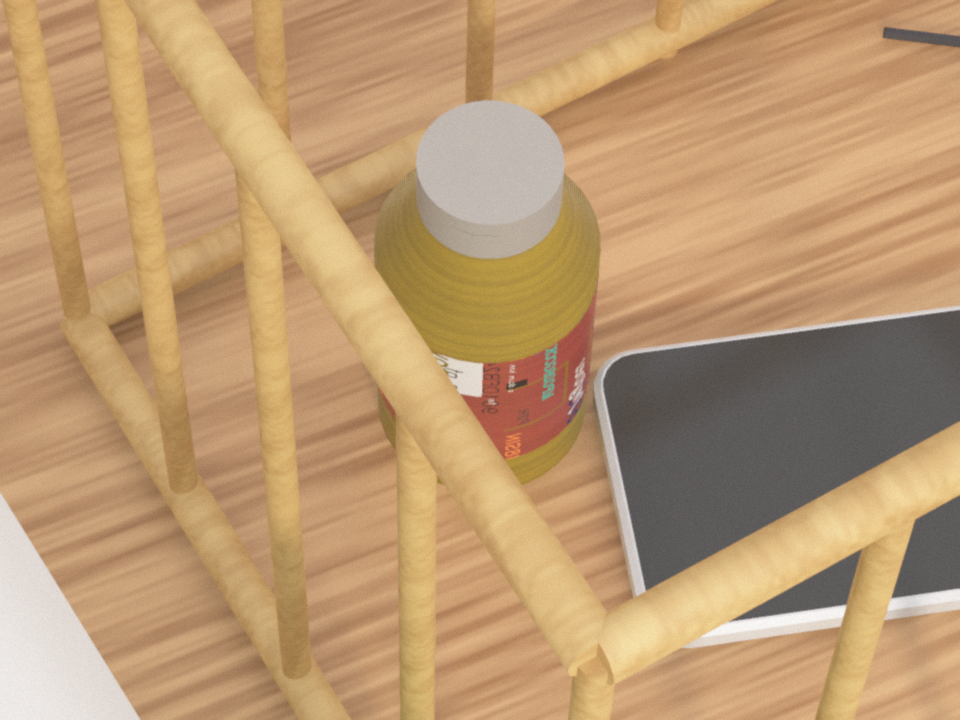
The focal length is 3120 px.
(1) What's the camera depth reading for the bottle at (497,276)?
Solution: approx. 63.6 cm
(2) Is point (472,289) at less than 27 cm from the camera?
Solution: no
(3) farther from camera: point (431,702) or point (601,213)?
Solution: point (601,213)
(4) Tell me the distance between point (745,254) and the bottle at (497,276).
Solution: approx. 11.6 cm
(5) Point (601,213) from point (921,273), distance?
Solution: approx. 7.7 cm
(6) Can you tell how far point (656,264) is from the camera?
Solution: approx. 73.4 cm
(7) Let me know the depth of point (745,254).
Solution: approx. 73.6 cm
